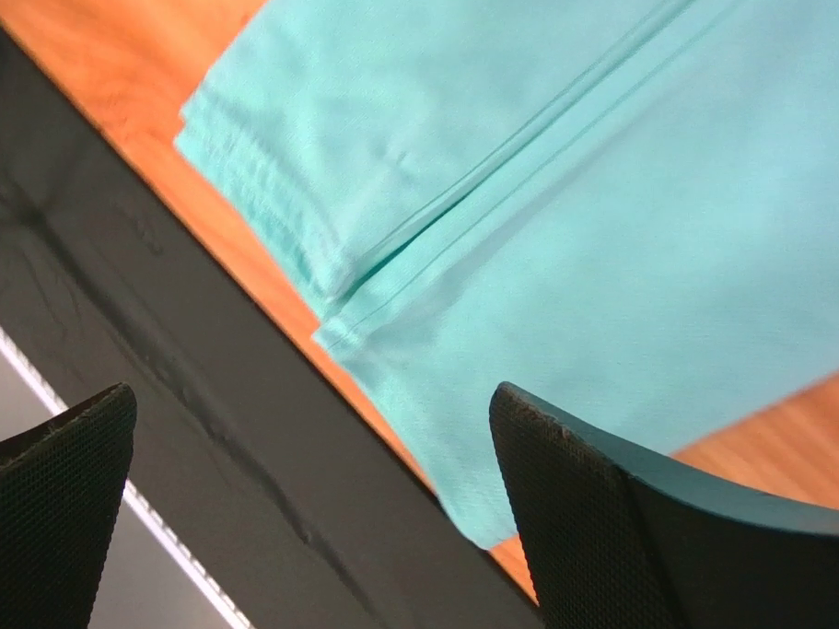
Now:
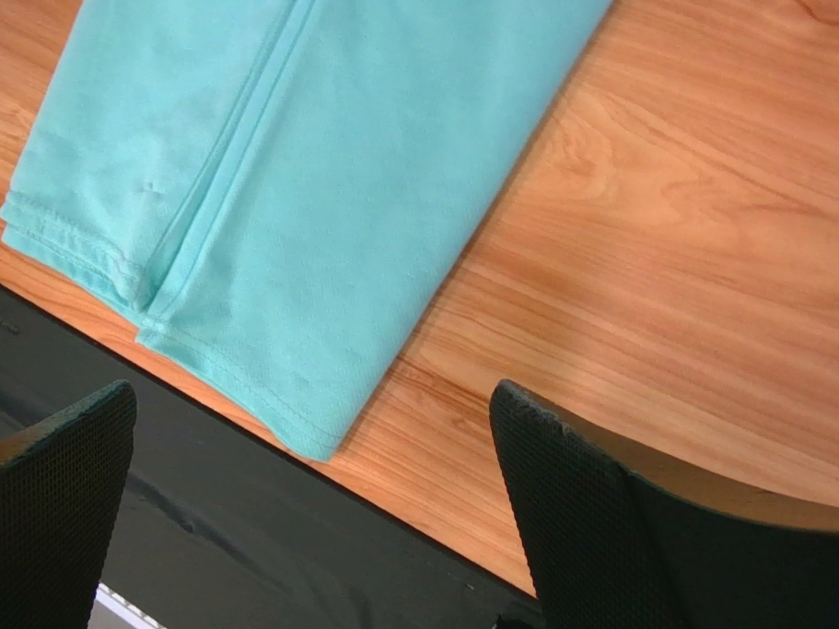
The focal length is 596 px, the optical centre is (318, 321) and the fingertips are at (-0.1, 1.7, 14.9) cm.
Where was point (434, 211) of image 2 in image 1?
[771, 342]
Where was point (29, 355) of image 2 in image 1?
[168, 284]
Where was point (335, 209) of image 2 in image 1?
[631, 279]
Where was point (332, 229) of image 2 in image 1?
[614, 302]
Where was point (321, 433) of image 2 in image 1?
[502, 525]
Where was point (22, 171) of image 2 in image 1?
[228, 65]
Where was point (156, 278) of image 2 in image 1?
[363, 272]
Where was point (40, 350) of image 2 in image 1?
[183, 285]
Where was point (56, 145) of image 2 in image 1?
[282, 44]
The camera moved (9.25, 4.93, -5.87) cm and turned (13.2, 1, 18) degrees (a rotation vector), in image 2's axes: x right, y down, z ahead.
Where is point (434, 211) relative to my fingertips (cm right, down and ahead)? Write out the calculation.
Match in image 1: (771, 342)
Lens distortion: small
Without the rotation = (771, 342) rotated by (-13.2, -1, -18) degrees = (764, 338)
Shift in x = 764 − 434 = 330 px
Pixels from centre = 764 − 318 = 446 px
Depth = (focal length × move right − pixels from centre × move ahead) ÷ shift = (596 × 9.25 − 446 × (-5.87)) ÷ 330 = (5513 − (-2618.02)) ÷ 330 = 8131.02 ÷ 330 = 24.6 cm
Right of the camera = (x − centre x) × depth ÷ focal length = (434 − 318) × 24.6 ÷ 596 = 4.8 cm
Down from the camera = (y − centre y) × depth ÷ focal length = (211 − 321) × 24.6 ÷ 596 = -4.5 cm
From the fingertips = (right, down, depth) − fingertips = (4.8, -4.5, 24.6) − (-0.1, 1.7, 14.9) = (4.9, -6.2, 9.7) cm
Is that point where the fingertips would close? no
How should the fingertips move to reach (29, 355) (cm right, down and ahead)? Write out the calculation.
Match in image 1: (168, 284)
Lens distortion: small
Without the rotation = (168, 284) rotated by (-13.2, -1, -18) degrees = (171, 472)
Shift in x = 171 − 29 = 142 px
Pixels from centre = 171 − 318 = -147 px
Depth = (focal length × move right − pixels from centre × move ahead) ÷ shift = (596 × 9.25 − (-147) × (-5.87)) ÷ 142 = (5513 − 862.89) ÷ 142 = 4650.11 ÷ 142 = 32.7 cm
Right of the camera = (x − centre x) × depth ÷ focal length = (29 − 318) × 32.7 ÷ 596 = -15.9 cm
Down from the camera = (y − centre y) × depth ÷ focal length = (355 − 321) × 32.7 ÷ 596 = 1.9 cm
From the fingertips = (right, down, depth) − fingertips = (-15.9, 1.9, 32.7) − (-0.1, 1.7, 14.9) = (-15.8, 0.2, 17.8) cm
Is that point where the fingertips would close? no
